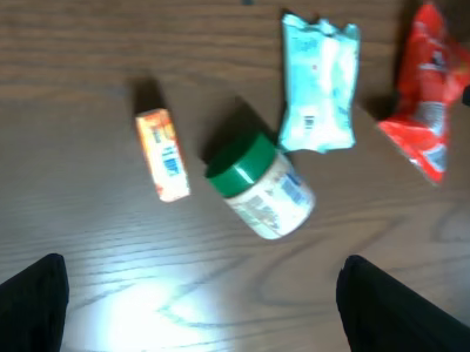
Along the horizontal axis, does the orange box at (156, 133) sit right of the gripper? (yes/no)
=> no
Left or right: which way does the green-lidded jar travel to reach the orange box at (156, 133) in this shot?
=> left
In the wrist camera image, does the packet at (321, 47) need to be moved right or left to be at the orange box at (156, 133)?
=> left
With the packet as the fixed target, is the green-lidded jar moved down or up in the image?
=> up
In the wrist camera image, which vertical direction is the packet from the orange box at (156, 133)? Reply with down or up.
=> up
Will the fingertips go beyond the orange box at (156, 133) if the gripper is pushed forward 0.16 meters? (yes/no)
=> no
